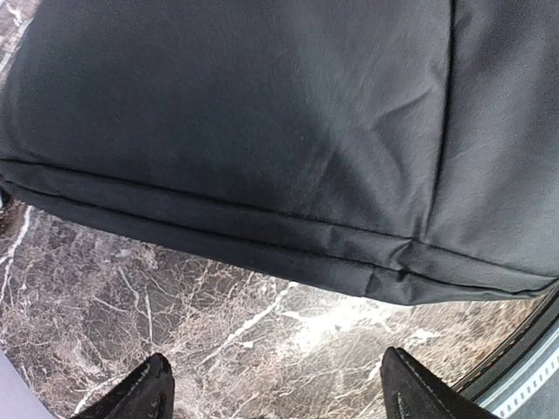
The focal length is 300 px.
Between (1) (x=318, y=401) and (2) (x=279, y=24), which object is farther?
(1) (x=318, y=401)

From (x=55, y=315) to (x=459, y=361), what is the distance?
0.406m

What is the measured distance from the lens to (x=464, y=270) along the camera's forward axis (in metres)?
0.127

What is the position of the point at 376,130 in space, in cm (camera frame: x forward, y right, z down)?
(12.8, 4.8, -3.7)

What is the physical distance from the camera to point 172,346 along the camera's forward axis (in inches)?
9.24

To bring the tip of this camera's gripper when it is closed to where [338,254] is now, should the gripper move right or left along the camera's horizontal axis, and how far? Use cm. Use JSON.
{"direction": "right", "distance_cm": 3.0}

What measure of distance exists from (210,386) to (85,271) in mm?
155

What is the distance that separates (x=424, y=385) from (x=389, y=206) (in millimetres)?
85

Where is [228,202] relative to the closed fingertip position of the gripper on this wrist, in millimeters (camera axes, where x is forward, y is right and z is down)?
(54, -24, -58)

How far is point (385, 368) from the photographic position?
8.8 cm

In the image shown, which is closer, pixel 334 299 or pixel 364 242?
pixel 364 242

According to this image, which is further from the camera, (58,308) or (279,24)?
(58,308)

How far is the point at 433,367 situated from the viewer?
0.741ft

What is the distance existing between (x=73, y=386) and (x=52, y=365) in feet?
0.111

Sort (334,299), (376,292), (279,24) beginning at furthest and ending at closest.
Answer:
(334,299)
(376,292)
(279,24)

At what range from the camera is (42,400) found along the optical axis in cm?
25.2

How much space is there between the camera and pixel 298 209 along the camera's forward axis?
0.464ft

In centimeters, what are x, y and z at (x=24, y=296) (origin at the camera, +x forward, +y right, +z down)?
(24.1, -27.0, 9.4)

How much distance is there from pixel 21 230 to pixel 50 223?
4.8cm

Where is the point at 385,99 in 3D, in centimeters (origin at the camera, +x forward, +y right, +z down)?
(12.5, 5.3, -5.2)

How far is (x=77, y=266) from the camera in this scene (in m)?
0.235

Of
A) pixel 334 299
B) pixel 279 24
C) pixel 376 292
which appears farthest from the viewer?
pixel 334 299

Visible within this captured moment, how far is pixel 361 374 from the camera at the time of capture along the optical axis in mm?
229

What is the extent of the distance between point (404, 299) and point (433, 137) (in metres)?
0.082

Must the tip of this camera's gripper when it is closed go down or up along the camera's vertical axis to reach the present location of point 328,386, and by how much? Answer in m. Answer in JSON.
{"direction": "down", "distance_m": 0.101}

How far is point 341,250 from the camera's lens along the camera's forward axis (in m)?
0.139

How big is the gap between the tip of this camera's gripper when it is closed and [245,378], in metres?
0.171
